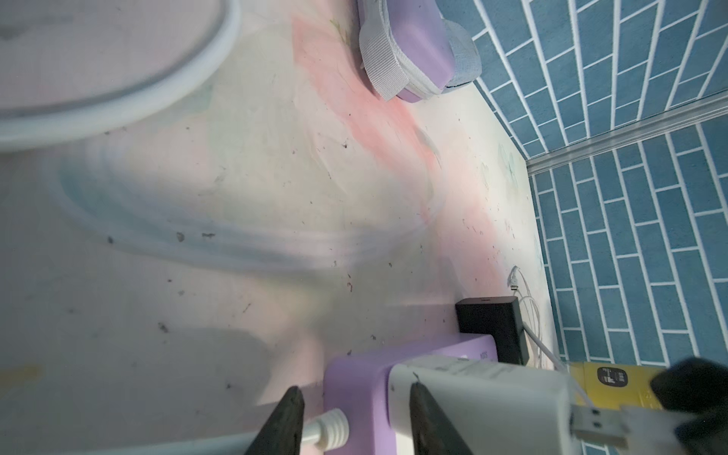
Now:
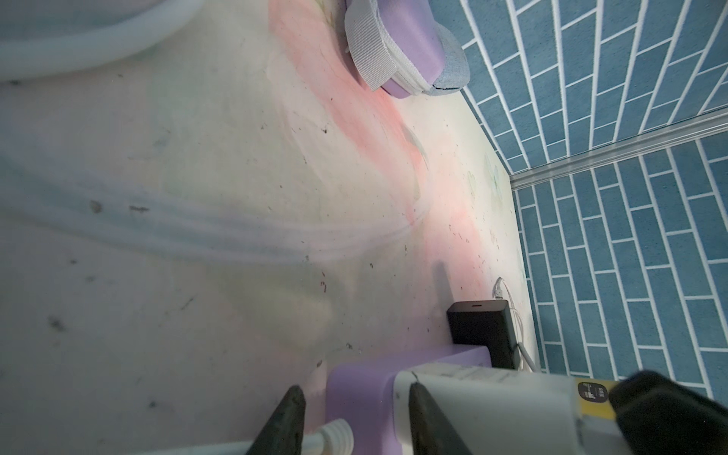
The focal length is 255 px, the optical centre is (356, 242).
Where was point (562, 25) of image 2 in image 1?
[578, 8]
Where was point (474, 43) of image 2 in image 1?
[486, 33]
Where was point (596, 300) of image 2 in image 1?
[618, 285]
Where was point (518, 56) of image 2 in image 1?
[531, 42]
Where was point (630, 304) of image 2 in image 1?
[654, 288]
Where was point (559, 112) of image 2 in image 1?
[576, 94]
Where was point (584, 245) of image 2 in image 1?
[605, 229]
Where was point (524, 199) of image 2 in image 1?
[542, 184]
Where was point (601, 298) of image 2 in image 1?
[624, 282]
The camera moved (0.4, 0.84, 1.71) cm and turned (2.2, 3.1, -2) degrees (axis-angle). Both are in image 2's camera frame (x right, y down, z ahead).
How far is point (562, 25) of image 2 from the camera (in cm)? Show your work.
Same point in image 1: (578, 8)
Lens distortion: small, but non-square pixels can throw off triangulation
Estimated depth ≈ 32.9 cm
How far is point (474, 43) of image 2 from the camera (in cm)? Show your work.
Same point in image 1: (486, 33)
Lens distortion: small, but non-square pixels can throw off triangulation
Estimated depth ≈ 34.6 cm
